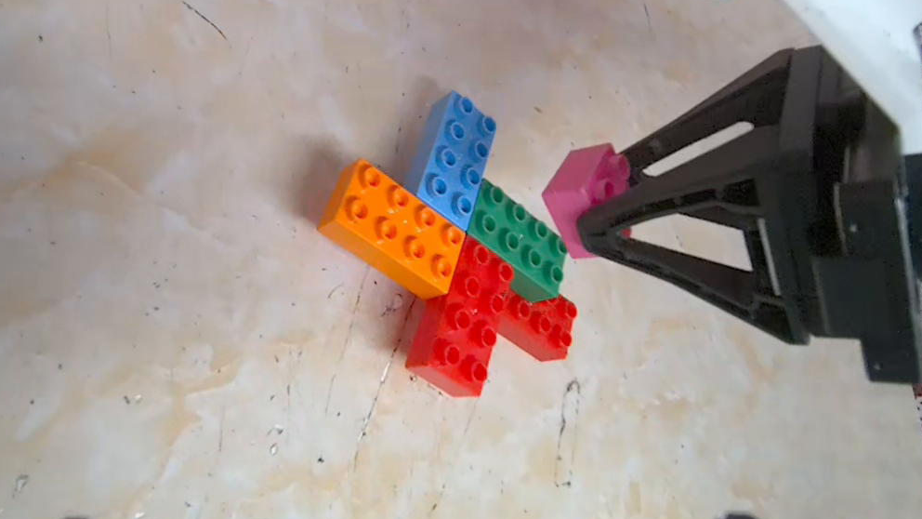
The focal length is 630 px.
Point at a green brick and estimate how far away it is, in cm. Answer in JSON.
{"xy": [507, 225], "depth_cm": 31.8}
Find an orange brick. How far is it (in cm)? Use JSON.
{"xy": [376, 221], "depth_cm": 27.2}
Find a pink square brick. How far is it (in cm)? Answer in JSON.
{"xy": [593, 171], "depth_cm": 24.6}
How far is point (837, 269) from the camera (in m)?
0.168
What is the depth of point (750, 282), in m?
0.210
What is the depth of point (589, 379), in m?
0.376
